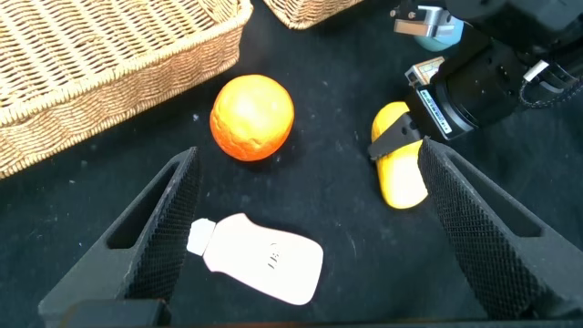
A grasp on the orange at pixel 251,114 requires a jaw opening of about 6.5cm.
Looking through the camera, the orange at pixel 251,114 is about 23.4cm away.
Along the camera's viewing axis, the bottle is 23.5cm out.
